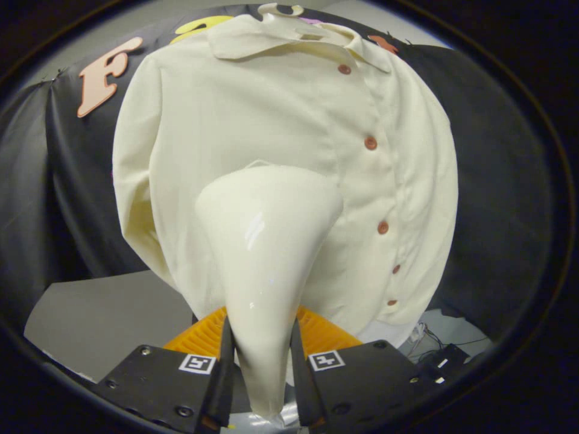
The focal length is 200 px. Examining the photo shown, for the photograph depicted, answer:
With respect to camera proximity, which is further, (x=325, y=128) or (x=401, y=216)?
(x=401, y=216)

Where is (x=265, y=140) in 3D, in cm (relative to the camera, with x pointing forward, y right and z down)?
(14.2, -1.7, -6.9)

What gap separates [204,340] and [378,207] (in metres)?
0.20

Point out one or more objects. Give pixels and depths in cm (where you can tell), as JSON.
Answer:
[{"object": "grey tabletop", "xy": [114, 313], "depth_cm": 17.5}, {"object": "hanger", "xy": [268, 11]}, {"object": "cream button-up shirt", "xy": [259, 120], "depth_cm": 13.6}, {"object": "glossy white garment steamer", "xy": [266, 240], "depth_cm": 10.3}]

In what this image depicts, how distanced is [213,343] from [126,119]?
0.21 metres

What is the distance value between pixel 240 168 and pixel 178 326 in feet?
0.72

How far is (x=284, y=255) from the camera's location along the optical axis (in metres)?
0.10

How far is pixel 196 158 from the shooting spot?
0.13m

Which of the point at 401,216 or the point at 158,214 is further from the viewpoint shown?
the point at 401,216

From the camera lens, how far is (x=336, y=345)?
3.12 inches

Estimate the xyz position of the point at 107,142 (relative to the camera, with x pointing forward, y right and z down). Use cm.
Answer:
(31.9, -47.3, -24.4)

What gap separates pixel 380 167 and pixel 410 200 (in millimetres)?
64

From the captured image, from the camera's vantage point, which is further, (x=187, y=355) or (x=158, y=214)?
(x=158, y=214)

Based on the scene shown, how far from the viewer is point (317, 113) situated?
5.69 inches

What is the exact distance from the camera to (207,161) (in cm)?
13.7

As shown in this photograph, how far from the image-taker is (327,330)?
0.314 ft

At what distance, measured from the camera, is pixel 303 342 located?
8.3 cm

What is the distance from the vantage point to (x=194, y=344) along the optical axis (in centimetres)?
7.3
